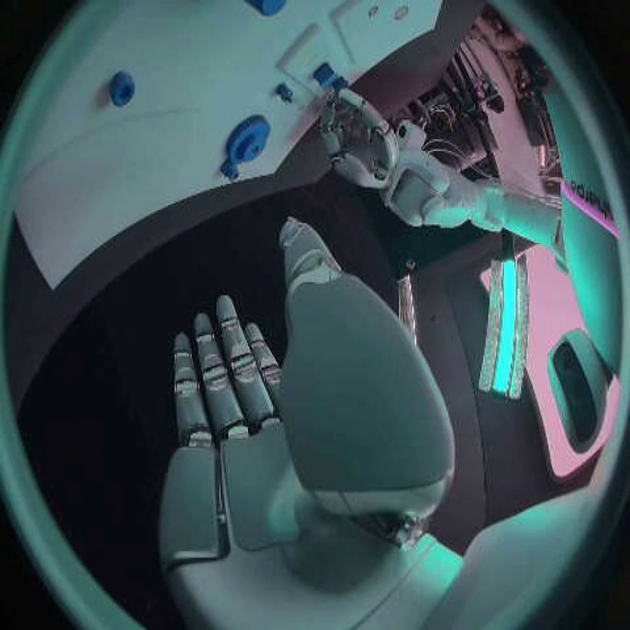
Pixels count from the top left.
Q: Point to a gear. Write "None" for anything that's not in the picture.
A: (246, 138)
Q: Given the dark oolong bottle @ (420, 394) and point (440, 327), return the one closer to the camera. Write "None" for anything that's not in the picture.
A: None
